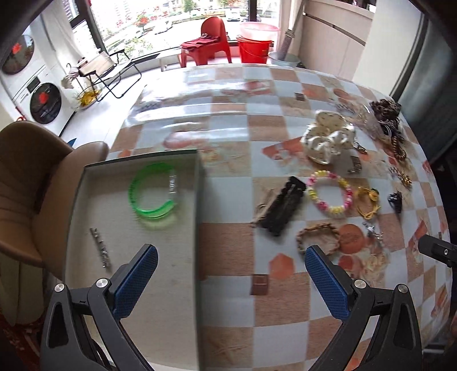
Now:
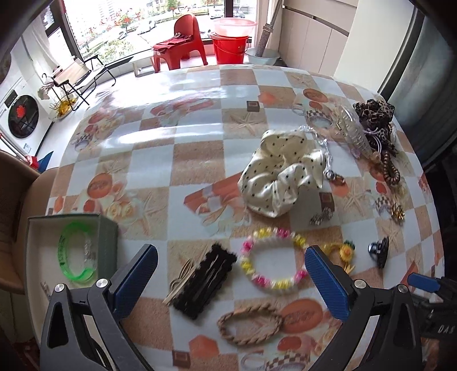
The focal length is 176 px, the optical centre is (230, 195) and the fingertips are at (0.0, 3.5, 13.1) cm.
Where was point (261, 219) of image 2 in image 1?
[317, 166]
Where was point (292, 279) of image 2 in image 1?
[343, 206]
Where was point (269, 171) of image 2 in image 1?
[320, 136]
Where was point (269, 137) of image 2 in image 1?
[320, 113]
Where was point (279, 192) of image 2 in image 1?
[328, 148]
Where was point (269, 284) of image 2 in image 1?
[328, 208]
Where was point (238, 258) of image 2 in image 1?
[306, 188]
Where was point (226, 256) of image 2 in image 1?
[299, 185]
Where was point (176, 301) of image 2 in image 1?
[263, 219]
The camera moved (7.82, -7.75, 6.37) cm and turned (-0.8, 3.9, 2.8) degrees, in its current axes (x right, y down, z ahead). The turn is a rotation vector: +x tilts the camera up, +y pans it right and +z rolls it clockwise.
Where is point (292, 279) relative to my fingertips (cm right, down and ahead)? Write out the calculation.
Same point in image 1: (343, 206)
Lens distortion: too large to triangulate
Depth ≈ 15.1 cm
Right of the camera ≈ 6.1 cm
Down from the camera ≈ 8.3 cm
From the fingertips = (right, down, depth) - fingertips = (6.1, 8.3, 15.1) - (0.0, 3.5, 13.1) = (6.1, 4.8, 2.0) cm
If I closed now, would that point be between the fingertips? no
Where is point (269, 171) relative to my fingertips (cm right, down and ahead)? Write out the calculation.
Same point in image 1: (320, 136)
Lens distortion: too large to triangulate
Depth ≈ 17.8 cm
Right of the camera ≈ 4.1 cm
Down from the camera ≈ -2.4 cm
From the fingertips = (right, down, depth) - fingertips = (4.1, -2.4, 17.8) - (0.0, 3.5, 13.1) = (4.1, -5.9, 4.7) cm
If I closed now, would that point be between the fingertips? no
